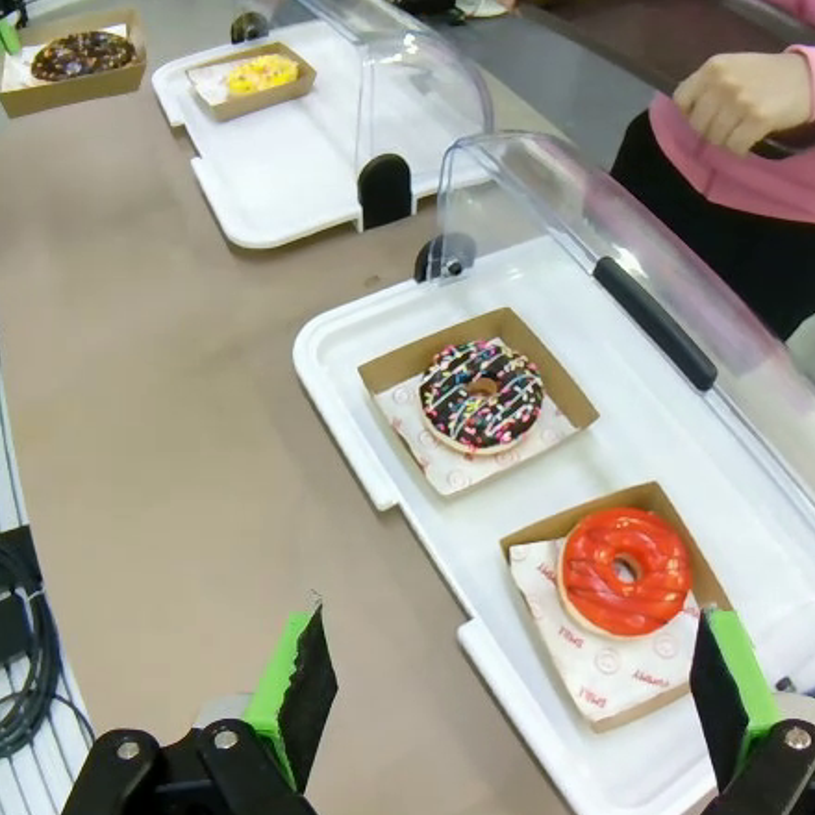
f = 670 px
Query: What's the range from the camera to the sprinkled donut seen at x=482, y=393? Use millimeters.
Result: 498
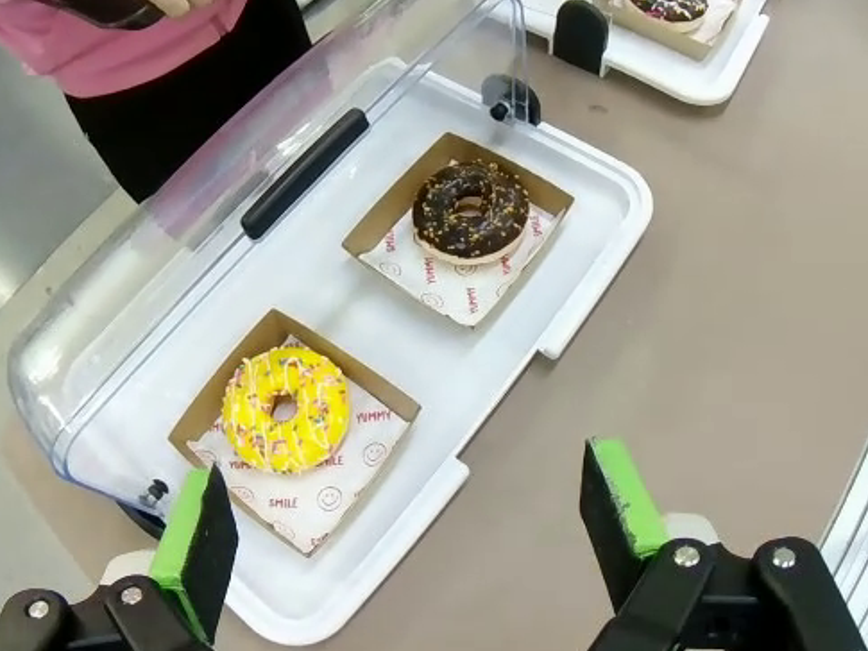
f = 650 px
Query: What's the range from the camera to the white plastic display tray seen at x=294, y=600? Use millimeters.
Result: 402
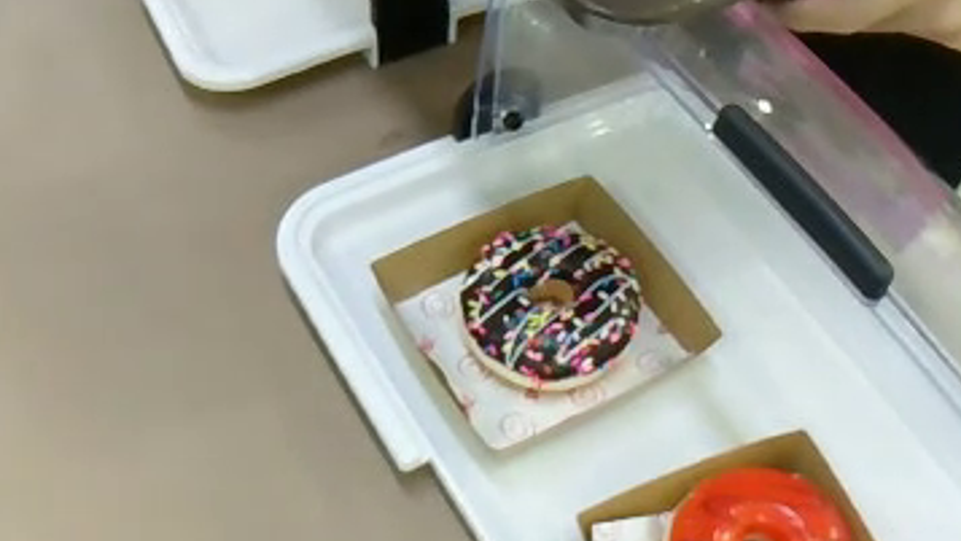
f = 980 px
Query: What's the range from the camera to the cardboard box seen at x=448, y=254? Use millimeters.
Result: 522
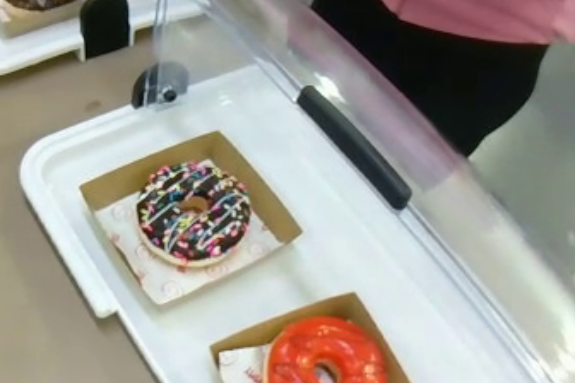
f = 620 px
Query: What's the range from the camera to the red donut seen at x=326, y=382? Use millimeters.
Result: 444
